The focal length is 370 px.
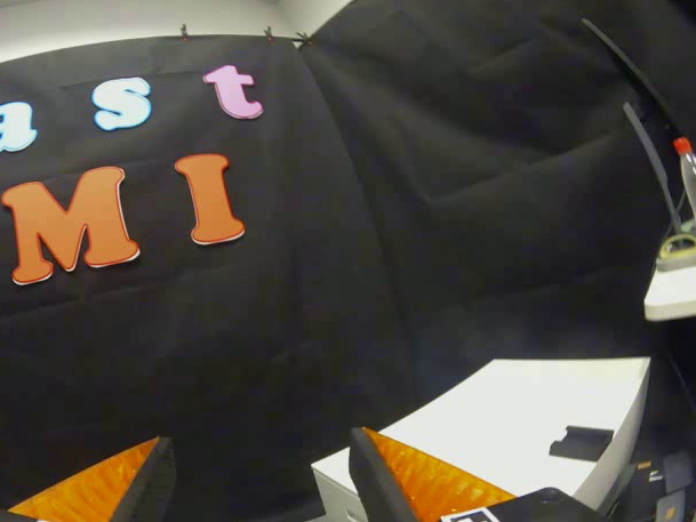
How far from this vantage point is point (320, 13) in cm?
189.0

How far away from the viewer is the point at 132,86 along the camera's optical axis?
1025mm

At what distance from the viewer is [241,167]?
1200mm

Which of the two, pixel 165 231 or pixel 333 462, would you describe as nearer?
pixel 333 462

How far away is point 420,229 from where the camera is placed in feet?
4.04

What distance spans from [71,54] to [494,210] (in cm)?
157.9

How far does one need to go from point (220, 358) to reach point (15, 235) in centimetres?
76.3

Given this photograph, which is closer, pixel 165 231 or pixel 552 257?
pixel 552 257

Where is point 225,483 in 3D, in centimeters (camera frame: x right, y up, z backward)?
(-38.0, -89.0, -103.3)

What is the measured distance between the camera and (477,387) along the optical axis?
2.339 ft

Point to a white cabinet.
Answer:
(511, 412)

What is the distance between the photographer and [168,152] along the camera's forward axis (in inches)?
41.67

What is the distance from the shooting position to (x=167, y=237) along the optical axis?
1.02 metres

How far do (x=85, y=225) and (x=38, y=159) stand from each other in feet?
1.02

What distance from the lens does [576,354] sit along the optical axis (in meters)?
0.83

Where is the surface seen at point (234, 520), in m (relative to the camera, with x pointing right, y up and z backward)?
(-0.361, -1.131, -1.049)

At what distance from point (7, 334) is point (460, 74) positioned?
1574mm
